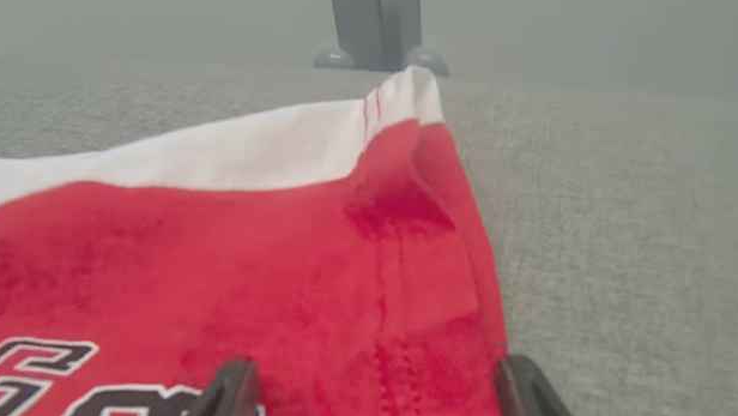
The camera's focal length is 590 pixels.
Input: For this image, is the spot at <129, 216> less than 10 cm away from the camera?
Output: no
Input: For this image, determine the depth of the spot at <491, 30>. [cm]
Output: 51.0 cm
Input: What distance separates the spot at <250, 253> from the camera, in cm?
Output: 15.2 cm
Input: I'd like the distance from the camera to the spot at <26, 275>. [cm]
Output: 14.6 cm
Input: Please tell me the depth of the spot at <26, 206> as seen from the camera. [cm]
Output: 15.9 cm
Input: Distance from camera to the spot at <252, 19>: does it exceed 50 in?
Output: no
